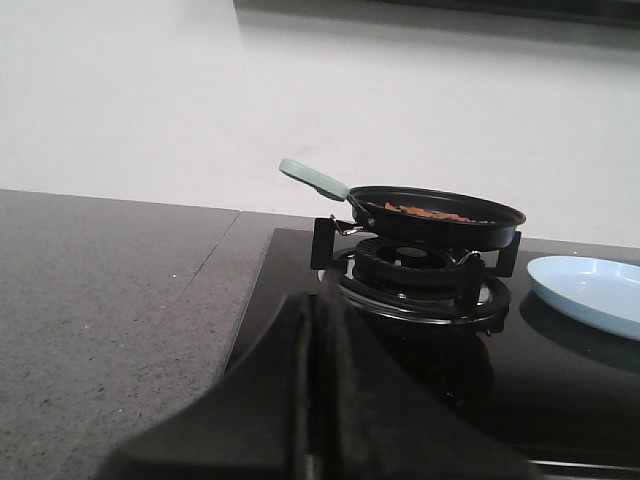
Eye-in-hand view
Operator: How far back from the lens is the pale green handle @ (313, 178)? (Unit: inches)
Robot: 15.7
Operator: How far back from the lens is the spot at pixel (332, 20)? (Unit: inches)
Robot: 26.9
Operator: How far back from the lens is the spot at pixel (384, 89)? (Unit: inches)
Robot: 27.9
Operator: How far back from the lens is the spot at pixel (268, 341)? (Unit: inches)
Robot: 3.8
Operator: How far back from the lens is the spot at pixel (560, 104)? (Unit: inches)
Robot: 28.1
Operator: How far back from the lens is the spot at pixel (217, 391)? (Unit: inches)
Robot: 2.9
